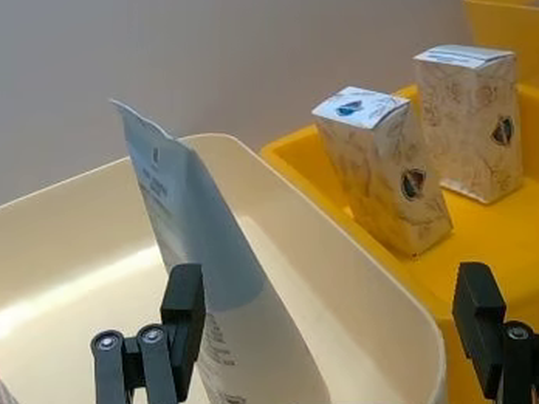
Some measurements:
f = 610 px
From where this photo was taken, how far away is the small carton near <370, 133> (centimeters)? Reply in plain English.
The small carton near <370, 133> sits about 34.0 cm away.
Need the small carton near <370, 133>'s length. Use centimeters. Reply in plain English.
About 11.1 cm.
